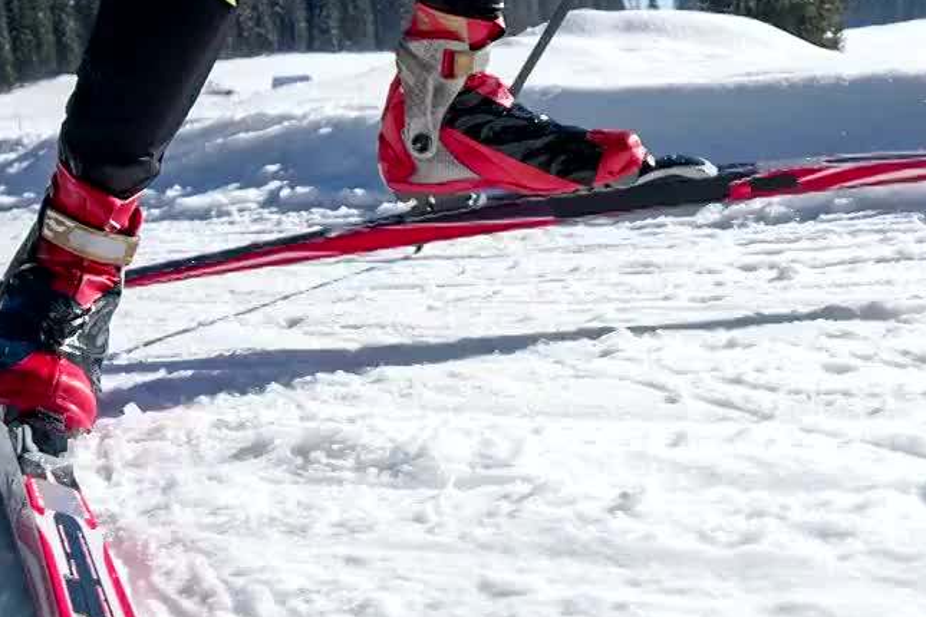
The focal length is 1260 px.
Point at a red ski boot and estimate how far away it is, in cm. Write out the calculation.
Location: (490, 125)
Opposite edges: (394, 89), (714, 174)
Apparent span = √((714 - 394)² + (174 - 89)²) = 331 px
Actual span ≈ 35.0 cm
Depth = focal length · actual span / apparent span = 1260 · 35.0 / 331 = 133.2 cm
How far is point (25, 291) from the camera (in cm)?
102.2
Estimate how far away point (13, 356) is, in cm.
96.6
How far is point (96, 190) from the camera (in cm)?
101.0
